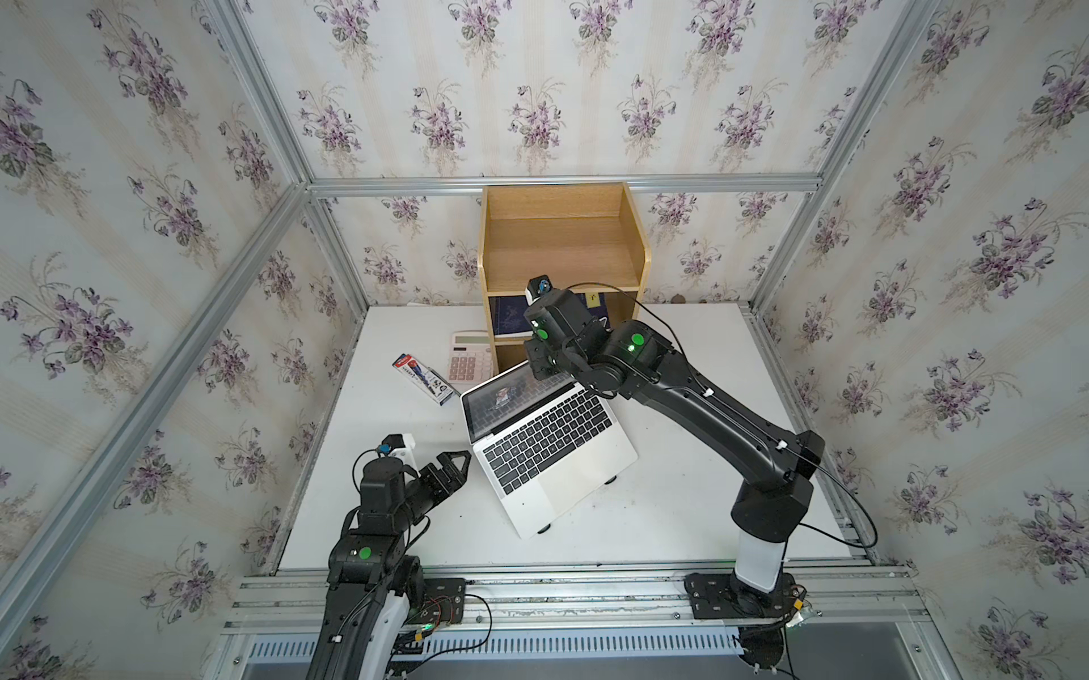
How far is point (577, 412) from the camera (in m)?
0.90
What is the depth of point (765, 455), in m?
0.44
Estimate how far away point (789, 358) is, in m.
1.16
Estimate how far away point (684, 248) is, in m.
1.15
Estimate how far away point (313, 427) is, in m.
1.01
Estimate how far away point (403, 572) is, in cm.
65.4
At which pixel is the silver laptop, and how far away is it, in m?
(541, 447), 0.857 m
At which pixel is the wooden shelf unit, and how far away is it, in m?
(590, 241), 0.918 m
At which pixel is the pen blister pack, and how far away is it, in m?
(426, 378), 1.043 m
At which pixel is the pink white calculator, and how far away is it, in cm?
(470, 355), 107.5 cm
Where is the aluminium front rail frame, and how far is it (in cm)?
(637, 614), 73.9 cm
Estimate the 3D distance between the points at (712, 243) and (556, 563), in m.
0.89
